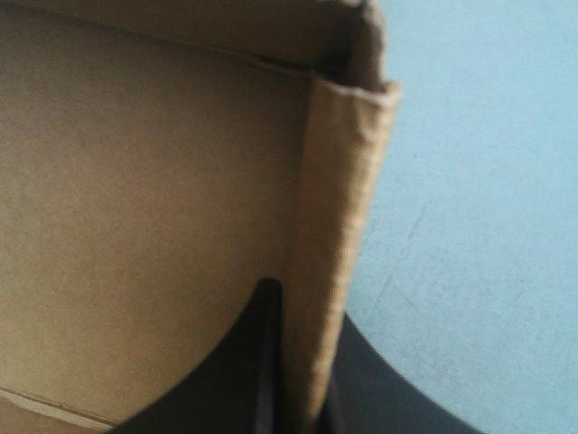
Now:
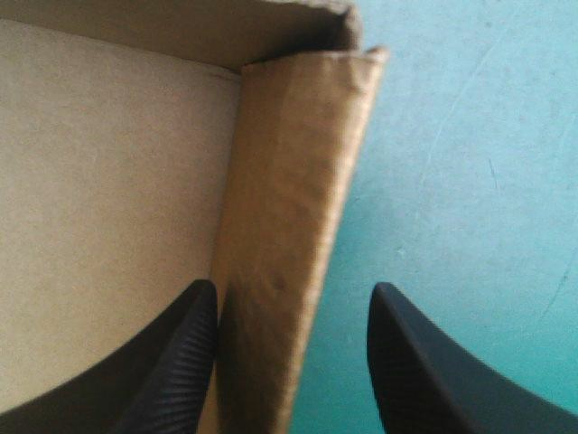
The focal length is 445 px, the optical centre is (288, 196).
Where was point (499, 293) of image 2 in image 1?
out of view
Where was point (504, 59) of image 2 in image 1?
[544, 306]
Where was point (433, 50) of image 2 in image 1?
[505, 291]
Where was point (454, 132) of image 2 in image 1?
[512, 341]
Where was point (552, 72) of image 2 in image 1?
[571, 321]
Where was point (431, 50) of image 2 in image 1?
[504, 291]
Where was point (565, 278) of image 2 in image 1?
out of view
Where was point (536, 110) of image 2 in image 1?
[561, 340]
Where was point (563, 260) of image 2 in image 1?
out of view
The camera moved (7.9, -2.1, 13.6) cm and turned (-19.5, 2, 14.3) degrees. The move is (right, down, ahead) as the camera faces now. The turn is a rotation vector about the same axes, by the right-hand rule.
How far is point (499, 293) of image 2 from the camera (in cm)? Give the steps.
Match in image 1: out of view, so can't triangulate
Depth: about 18.4 cm
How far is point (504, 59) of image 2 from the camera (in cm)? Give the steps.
Match in image 1: (544, 306)
Lens distortion: small
With the camera's turn undone = (544, 306) rotated by (19.5, -2, -14.3) degrees = (523, 90)
Disparity in y = 90 - 59 = 31 px
Pixels from centre = 90 - 196 = -106 px
Depth = (focal length * move down - pixels from centre * move ahead) / disparity = (445 * (-2.1) - (-106) * 13.6) / 31 = (-934.5 - (-1441.6)) / 31 = 507.1 / 31 = 16.4 cm
